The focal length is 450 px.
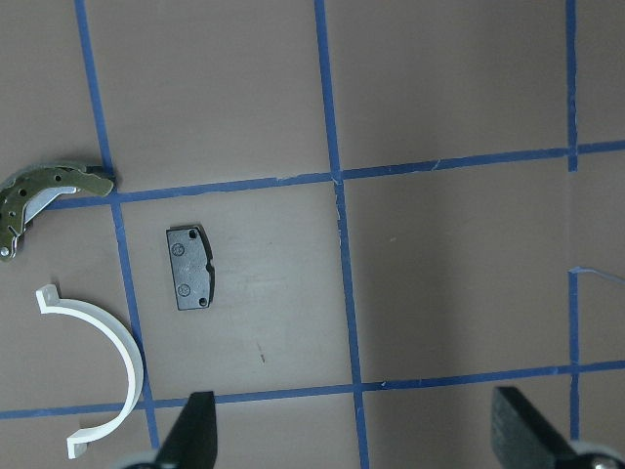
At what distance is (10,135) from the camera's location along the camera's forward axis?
0.474m

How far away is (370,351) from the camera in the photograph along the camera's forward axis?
1.647 feet

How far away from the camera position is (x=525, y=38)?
44.5 cm

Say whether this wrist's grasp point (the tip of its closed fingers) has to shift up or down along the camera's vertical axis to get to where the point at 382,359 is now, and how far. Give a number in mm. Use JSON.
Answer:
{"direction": "down", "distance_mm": 79}

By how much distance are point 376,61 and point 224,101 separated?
0.159 metres

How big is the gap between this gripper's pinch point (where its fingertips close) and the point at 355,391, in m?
0.371

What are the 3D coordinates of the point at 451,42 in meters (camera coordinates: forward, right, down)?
(0.448, 0.135, -0.192)

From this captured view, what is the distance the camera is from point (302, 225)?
1.580 ft

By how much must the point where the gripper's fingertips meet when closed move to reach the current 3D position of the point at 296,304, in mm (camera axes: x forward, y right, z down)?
(336, -33, 17)

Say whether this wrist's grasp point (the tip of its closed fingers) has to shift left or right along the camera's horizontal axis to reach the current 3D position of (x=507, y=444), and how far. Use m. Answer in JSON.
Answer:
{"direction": "right", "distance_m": 0.044}

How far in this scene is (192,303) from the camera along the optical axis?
0.489m

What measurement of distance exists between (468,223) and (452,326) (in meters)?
0.115

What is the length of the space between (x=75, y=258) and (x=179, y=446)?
445 mm

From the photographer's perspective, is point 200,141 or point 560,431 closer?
point 200,141

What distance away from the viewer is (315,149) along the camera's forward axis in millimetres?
468

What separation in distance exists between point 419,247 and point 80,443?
443mm

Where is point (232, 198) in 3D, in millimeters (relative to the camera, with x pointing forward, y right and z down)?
(479, -87, -40)

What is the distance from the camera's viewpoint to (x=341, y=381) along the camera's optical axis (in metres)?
0.509

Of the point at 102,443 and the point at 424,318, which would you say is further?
the point at 102,443

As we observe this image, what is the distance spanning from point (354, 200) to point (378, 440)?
0.906 feet

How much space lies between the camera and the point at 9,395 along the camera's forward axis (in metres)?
0.523

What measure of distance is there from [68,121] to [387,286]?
37.7 cm

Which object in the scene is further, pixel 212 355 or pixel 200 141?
pixel 212 355

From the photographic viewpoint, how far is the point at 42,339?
51.1cm

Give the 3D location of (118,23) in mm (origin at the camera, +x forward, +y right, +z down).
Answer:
(454, -197, -213)
